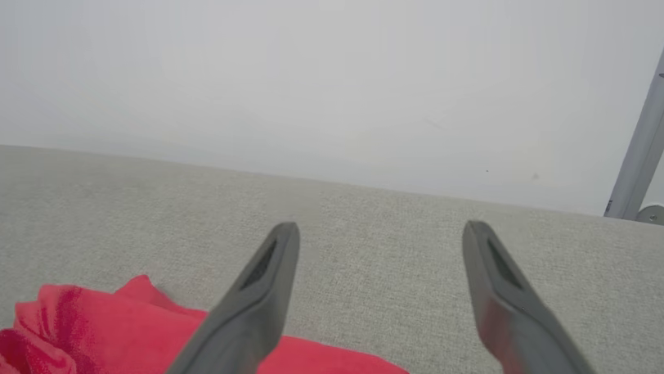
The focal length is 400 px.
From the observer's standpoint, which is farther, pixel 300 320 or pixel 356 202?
pixel 356 202

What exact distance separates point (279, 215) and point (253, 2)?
30.8 cm

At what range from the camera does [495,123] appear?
0.518 metres

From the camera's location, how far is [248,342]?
0.260 feet

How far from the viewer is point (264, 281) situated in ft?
0.291

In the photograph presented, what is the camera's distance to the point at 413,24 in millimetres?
481

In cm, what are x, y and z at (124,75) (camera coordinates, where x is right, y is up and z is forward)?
(-32.5, 17.5, 65.1)

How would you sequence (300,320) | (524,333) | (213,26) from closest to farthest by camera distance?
(524,333) < (300,320) < (213,26)

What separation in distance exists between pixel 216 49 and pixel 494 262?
575 mm

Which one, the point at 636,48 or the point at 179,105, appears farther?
the point at 179,105

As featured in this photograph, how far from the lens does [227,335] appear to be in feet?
0.252

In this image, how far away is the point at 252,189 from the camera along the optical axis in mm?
442

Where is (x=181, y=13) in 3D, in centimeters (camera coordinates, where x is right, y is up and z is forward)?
(-20.9, 24.1, 56.4)

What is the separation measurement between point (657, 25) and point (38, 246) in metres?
0.659

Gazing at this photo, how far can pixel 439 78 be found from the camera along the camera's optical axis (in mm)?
509

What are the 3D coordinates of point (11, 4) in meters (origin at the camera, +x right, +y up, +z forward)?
(-0.499, 0.284, 0.638)

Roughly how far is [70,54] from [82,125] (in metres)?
0.130

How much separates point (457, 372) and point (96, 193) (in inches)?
15.61

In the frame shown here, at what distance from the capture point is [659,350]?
246 millimetres

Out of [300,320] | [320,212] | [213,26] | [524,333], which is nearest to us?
[524,333]

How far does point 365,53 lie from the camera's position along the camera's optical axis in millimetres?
519

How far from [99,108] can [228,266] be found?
1.719ft
